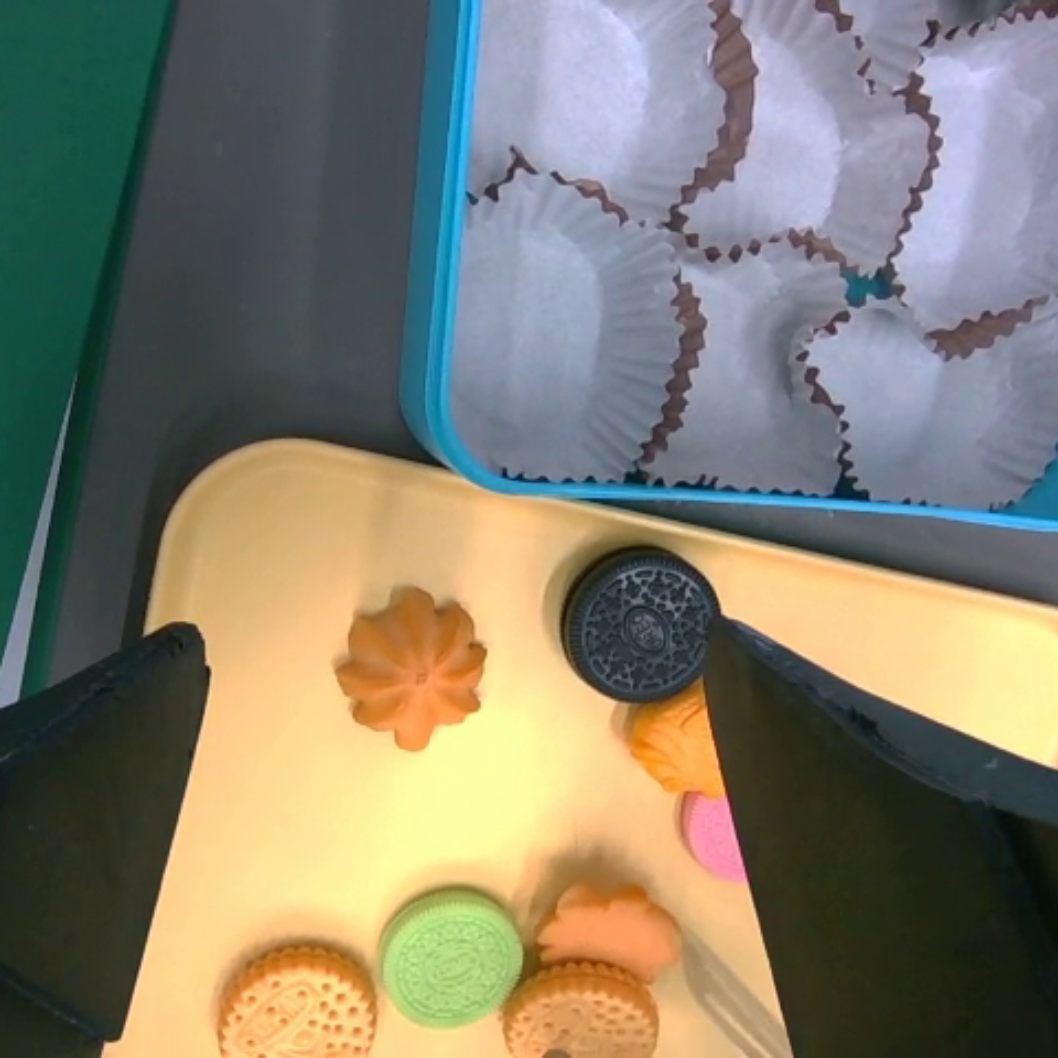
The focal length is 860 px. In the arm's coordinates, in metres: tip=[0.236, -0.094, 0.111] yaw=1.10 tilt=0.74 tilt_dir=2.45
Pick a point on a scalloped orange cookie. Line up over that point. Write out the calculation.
Scalloped orange cookie: at (298, 1001)
Going straight down, the gripper lands at: (390, 547)
Offset right in the picture ≈ -0.030 m
Offset up in the picture ≈ -0.137 m
Picture right, in the arm's axes = (cos(yaw), sin(yaw)) = (cos(1.10), sin(1.10)) = (0.454, 0.891)
Picture up, in the arm's axes = (-sin(yaw), cos(yaw)) = (-0.891, 0.454)
Move = offset right * picture right + offset up * picture up = -0.030 * (0.454, 0.891) + (-0.137) * (-0.891, 0.454) = (0.108, -0.089) m
New position = tip + move = (0.236, -0.094) + (0.108, -0.089) = (0.344, -0.183) m
Length of the move = sqrt(0.108^2 + (-0.089)^2) = 0.140 m
Lined up already (within 0.02 m)? 0.140 >= 0.02, so no
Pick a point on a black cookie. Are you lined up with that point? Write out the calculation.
Black cookie: at (638, 616)
Going straight down, the gripper lands at: (390, 547)
Offset right in the picture ≈ 0.069 m
Offset up in the picture ≈ -0.021 m
Picture right, in the arm's axes = (cos(yaw), sin(yaw)) = (cos(1.10), sin(1.10)) = (0.454, 0.891)
Picture up, in the arm's axes = (-sin(yaw), cos(yaw)) = (-0.891, 0.454)
Move = offset right * picture right + offset up * picture up = 0.069 * (0.454, 0.891) + (-0.021) * (-0.891, 0.454) = (0.050, 0.052) m
New position = tip + move = (0.236, -0.094) + (0.050, 0.052) = (0.286, -0.042) m
Length of the move = sqrt(0.050^2 + 0.052^2) = 0.072 m
Lined up (within 0.02 m)? 0.072 >= 0.02, so no
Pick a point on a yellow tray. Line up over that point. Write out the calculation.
Yellow tray: at (314, 827)
Going straight down, the gripper lands at: (390, 547)
Offset right in the picture ≈ -0.024 m
Offset up in the picture ≈ -0.085 m
Picture right, in the arm's axes = (cos(yaw), sin(yaw)) = (cos(1.10), sin(1.10)) = (0.454, 0.891)
Picture up, in the arm's axes = (-sin(yaw), cos(yaw)) = (-0.891, 0.454)
Move = offset right * picture right + offset up * picture up = -0.024 * (0.454, 0.891) + (-0.085) * (-0.891, 0.454) = (0.065, -0.060) m
New position = tip + move = (0.236, -0.094) + (0.065, -0.060) = (0.301, -0.154) m
Length of the move = sqrt(0.065^2 + (-0.060)^2) = 0.088 m
Lined up already (within 0.02 m)? 0.088 >= 0.02, so no
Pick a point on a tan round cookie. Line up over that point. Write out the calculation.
Tan round cookie: at (583, 1008)
Going straight down, the gripper lands at: (390, 547)
Offset right in the picture ≈ 0.056 m
Offset up in the picture ≈ -0.145 m
Picture right, in the arm's axes = (cos(yaw), sin(yaw)) = (cos(1.10), sin(1.10)) = (0.454, 0.891)
Picture up, in the arm's axes = (-sin(yaw), cos(yaw)) = (-0.891, 0.454)
Move = offset right * picture right + offset up * picture up = 0.056 * (0.454, 0.891) + (-0.145) * (-0.891, 0.454) = (0.155, -0.016) m
New position = tip + move = (0.236, -0.094) + (0.155, -0.016) = (0.391, -0.110) m
Length of the move = sqrt(0.155^2 + (-0.016)^2) = 0.156 m
Lined up already (within 0.02 m)? 0.156 >= 0.02, so no
